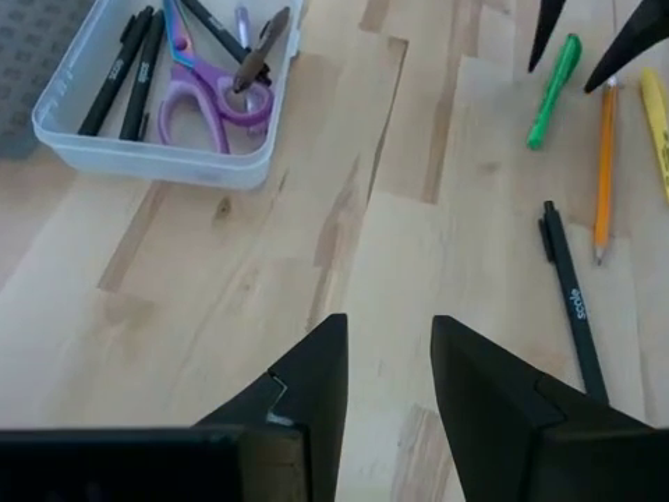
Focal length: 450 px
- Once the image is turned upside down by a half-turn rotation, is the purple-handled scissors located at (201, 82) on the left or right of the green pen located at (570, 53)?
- right
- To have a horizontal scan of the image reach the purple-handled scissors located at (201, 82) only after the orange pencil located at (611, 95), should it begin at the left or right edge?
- right
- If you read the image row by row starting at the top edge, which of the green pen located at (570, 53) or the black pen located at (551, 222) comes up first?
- the green pen
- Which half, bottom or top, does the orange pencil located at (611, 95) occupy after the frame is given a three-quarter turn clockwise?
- top
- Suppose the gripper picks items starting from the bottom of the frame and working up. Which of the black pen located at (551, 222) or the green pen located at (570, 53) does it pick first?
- the black pen
